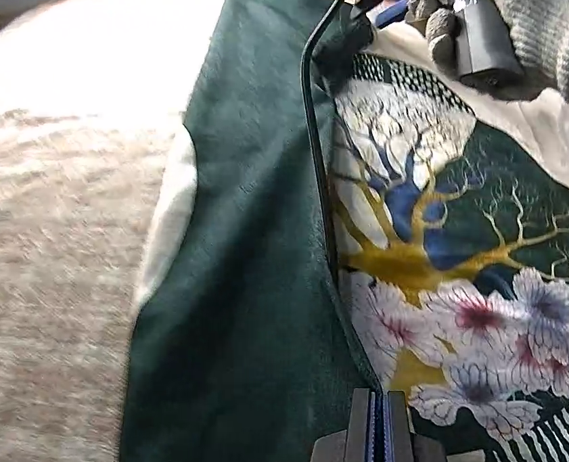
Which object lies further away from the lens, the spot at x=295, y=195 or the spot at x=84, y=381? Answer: the spot at x=295, y=195
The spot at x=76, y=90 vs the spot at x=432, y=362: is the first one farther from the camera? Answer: yes
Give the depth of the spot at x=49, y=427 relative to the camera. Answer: roughly 5.3 inches
